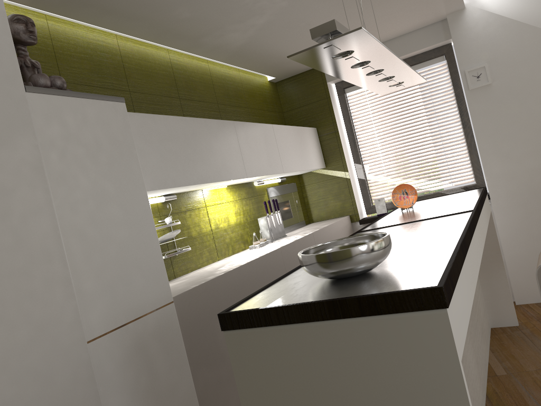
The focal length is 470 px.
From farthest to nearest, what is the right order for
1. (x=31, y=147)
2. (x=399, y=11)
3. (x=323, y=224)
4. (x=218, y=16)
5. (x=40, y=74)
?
(x=323, y=224) → (x=399, y=11) → (x=218, y=16) → (x=40, y=74) → (x=31, y=147)

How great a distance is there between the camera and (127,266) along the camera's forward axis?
2.07 m

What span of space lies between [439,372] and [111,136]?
168cm

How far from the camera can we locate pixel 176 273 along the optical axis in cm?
305

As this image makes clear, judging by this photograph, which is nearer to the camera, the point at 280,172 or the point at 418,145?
the point at 280,172

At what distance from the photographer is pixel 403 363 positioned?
1182mm

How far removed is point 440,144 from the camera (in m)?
4.61

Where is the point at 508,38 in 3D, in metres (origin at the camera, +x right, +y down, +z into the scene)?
(2.03, -1.40, 4.00)

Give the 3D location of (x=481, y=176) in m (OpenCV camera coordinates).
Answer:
(2.01, -0.25, 4.45)

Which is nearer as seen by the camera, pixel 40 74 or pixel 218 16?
pixel 40 74

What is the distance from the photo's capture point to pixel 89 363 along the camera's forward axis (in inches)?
70.7

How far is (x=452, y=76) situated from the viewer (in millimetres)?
4466

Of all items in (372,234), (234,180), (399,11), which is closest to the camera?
(372,234)

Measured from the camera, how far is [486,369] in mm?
3067

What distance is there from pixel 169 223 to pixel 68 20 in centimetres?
132

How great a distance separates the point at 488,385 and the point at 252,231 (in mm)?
2066

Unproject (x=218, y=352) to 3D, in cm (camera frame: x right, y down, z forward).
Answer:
(-28, 80, 251)

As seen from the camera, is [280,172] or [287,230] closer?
[280,172]

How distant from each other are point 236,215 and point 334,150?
157 centimetres

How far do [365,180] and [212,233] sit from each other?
2110mm

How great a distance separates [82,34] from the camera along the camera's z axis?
277cm

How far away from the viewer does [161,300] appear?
221 cm

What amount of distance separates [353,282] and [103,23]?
2211mm
